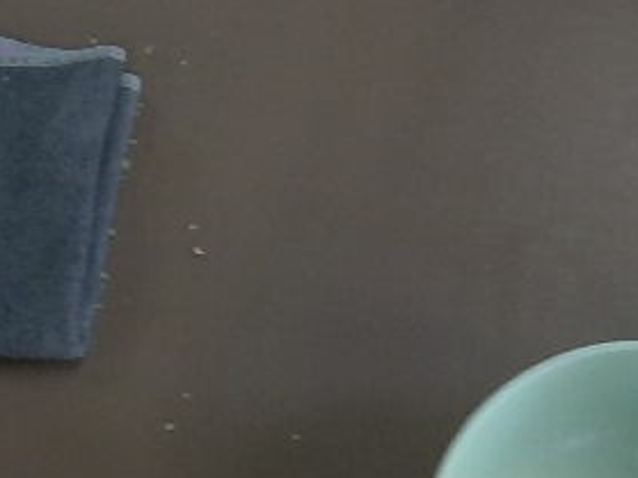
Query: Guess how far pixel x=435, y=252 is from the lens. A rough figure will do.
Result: 40 cm from the camera.
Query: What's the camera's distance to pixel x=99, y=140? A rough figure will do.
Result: 42 cm or so.
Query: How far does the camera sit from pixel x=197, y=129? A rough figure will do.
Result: Estimated at 43 cm.
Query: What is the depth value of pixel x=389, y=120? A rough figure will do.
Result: Close to 42 cm.
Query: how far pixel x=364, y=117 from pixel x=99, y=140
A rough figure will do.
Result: I get 10 cm.
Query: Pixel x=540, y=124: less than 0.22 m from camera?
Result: no
